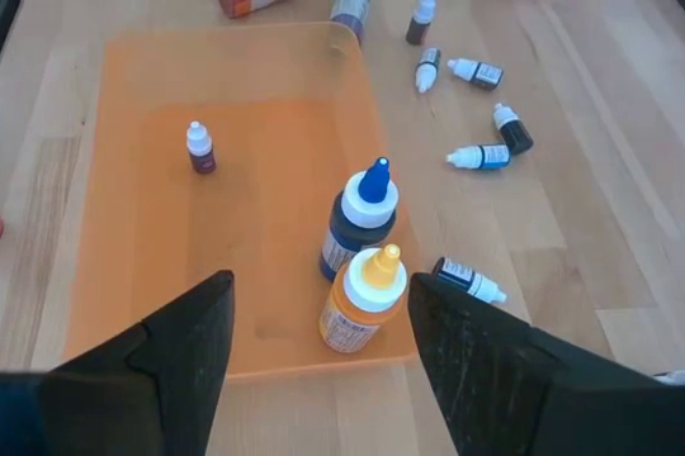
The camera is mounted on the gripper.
To grab the tiny dropper near (198, 147) from the side while staying clear of the blue-capped bottle near (362, 222), approach from its right or left side, camera's view?
Answer:
left
If a box is put right beside the tiny dropper near (198, 147) on its right-hand side in the picture, is it horizontally closer to the orange bottle near (365, 298) than the tiny dropper near (198, 147) is?
Answer:
yes
Which of the tiny dropper near (198, 147) or the blue-capped bottle near (362, 222) sits with a smaller gap to the image's lower border?
Answer:
the blue-capped bottle
Scanning the photo from top to bottom, do you reach the blue-capped bottle near (362, 222) before the orange bottle near (365, 298)?
Answer:
yes
